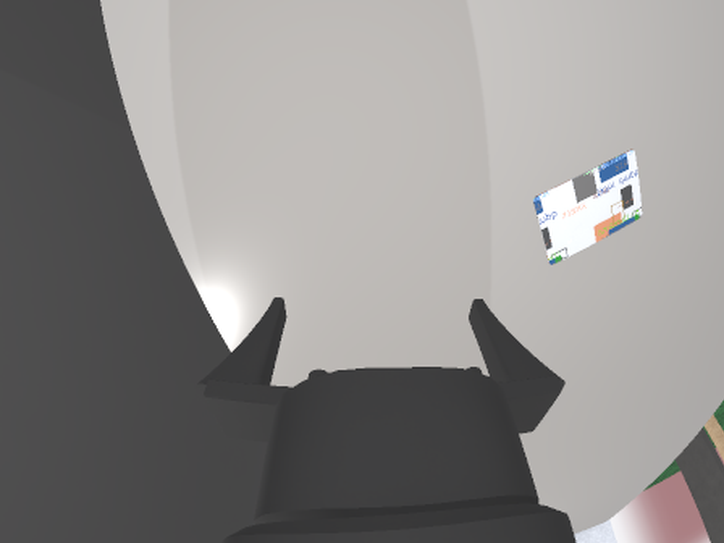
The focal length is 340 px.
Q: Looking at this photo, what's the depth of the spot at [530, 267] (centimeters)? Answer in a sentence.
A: The camera is 21.0 cm from the spot at [530, 267].
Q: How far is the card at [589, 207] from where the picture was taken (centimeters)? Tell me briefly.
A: Roughly 18.5 cm from the viewpoint.
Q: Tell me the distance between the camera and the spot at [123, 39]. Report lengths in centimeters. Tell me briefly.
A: Roughly 13.3 cm.
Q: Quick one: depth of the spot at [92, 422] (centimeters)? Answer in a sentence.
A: I'd estimate 28.6 cm.
